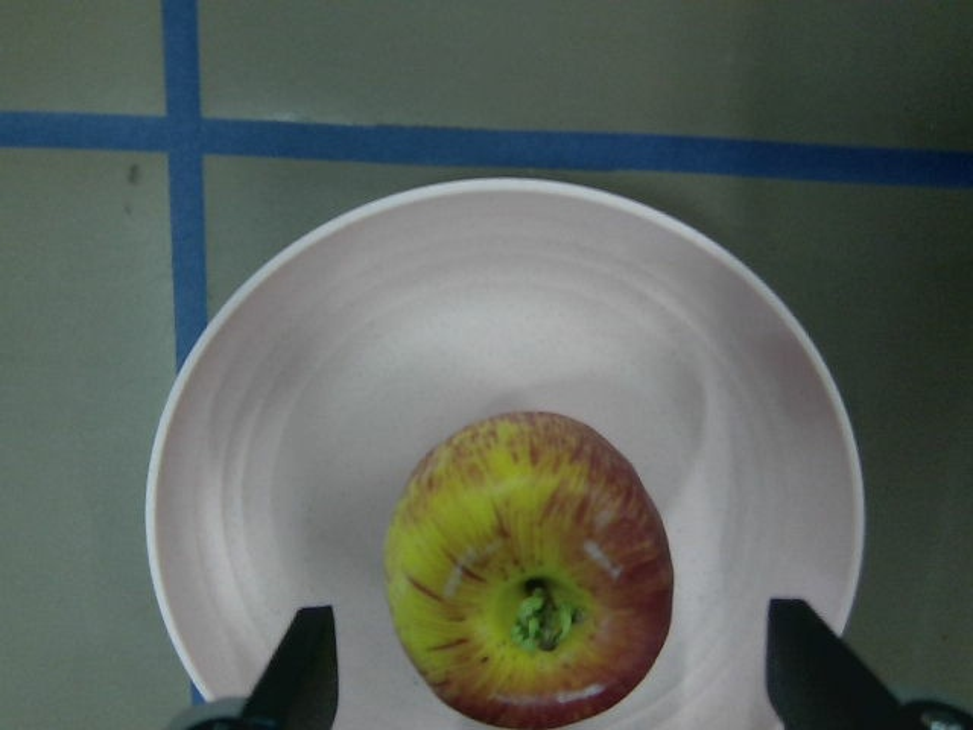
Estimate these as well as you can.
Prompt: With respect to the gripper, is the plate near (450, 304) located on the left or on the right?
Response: left

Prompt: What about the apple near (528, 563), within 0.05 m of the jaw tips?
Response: Yes

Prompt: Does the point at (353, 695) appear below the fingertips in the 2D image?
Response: Yes

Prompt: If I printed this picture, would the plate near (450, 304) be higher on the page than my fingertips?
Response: Yes

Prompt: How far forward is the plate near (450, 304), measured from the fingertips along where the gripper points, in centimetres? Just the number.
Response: 4.9

